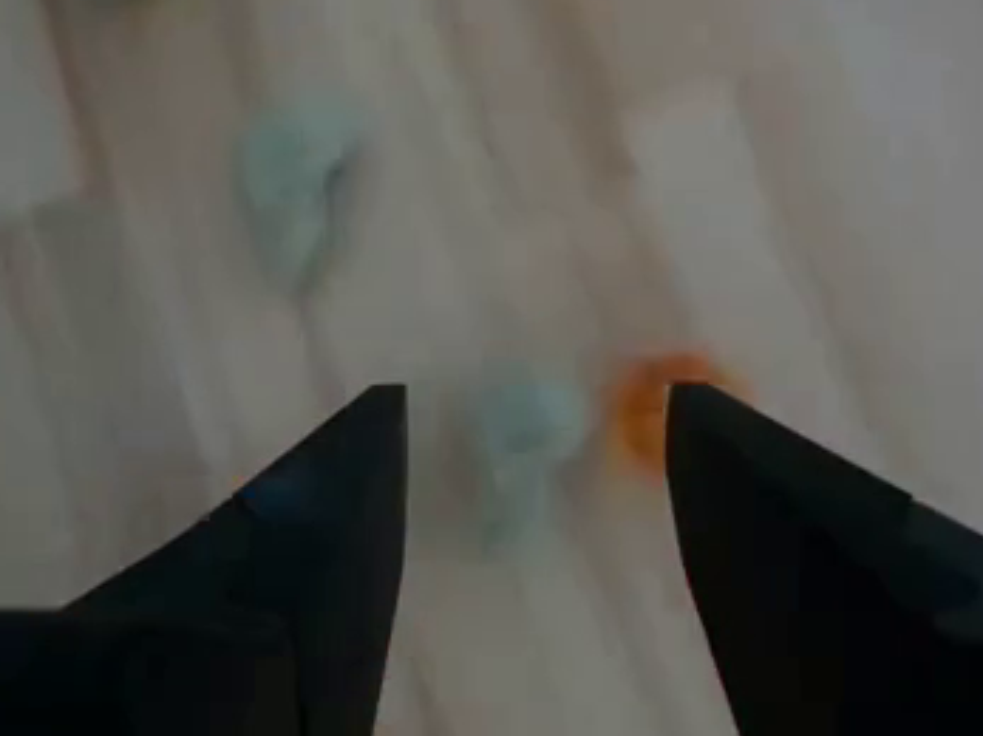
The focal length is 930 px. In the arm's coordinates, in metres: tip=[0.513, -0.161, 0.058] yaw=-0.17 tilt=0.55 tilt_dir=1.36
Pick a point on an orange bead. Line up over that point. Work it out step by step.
Orange bead: pixel (641, 397)
Where the gripper would land: (497, 429)
Error right in the image ≈ 0.026 m
Error up in the image ≈ 0.006 m
Image right, in the arm's axes = (cos(yaw), sin(yaw)) = (cos(-0.17), sin(-0.17)) = (0.986, -0.169)
Image up, in the arm's axes = (-sin(yaw), cos(yaw)) = (0.169, 0.986)
Move = error right × image right + error up × image up = 0.026 × (0.986, -0.169) + 0.006 × (0.169, 0.986) = (0.027, 0.002) m
Target = tip + move = (0.513, -0.161) + (0.027, 0.002) = (0.540, -0.159) m
Length of the move = √(0.027² + 0.002²) = 0.027 m
Lined up before moving (within 0.02 m)? 0.027 ≥ 0.02, so no
